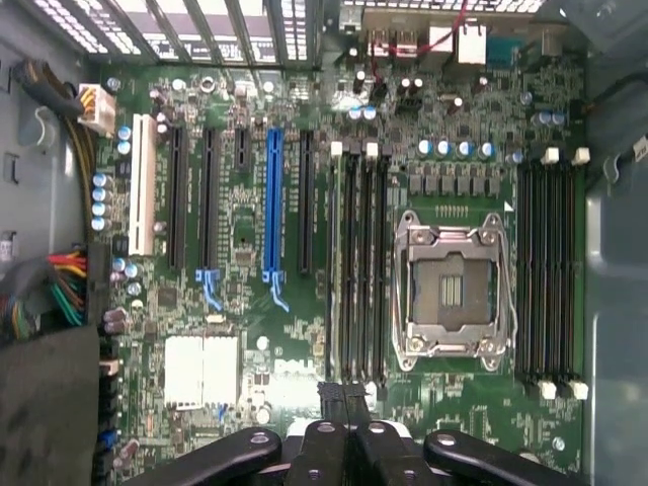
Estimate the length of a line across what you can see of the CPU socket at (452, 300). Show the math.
Physical span ≈ 8.3 cm
Edge pixels: (452, 356), (454, 226)
Span in the image = √((454 - 452)² + (356 - 226)²) = 130 px
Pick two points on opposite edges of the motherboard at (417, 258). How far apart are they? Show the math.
Physical span ≈ 30.5 cm
Edge pixels: (112, 264), (582, 255)
Span in the image = √((582 - 112)² + (264 - 255)²) = 470 px
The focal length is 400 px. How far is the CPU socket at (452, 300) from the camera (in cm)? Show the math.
Depth = focal length · physical span / span in the image = 400 · 8.3 / 130 = 25.5 cm
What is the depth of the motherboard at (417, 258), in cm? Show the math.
Depth = focal length · physical span / span in the image = 400 · 30.5 / 470 = 26.0 cm
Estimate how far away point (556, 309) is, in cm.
25.9
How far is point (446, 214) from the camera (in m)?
0.261
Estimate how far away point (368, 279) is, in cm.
25.7
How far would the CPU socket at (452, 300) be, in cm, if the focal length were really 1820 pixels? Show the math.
Depth = focal length · physical span / span in the image = 1820 · 8.3 / 130 = 116.2 cm
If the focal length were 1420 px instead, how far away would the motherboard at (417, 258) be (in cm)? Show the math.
Depth = focal length · physical span / span in the image = 1420 · 30.5 / 470 = 92.1 cm
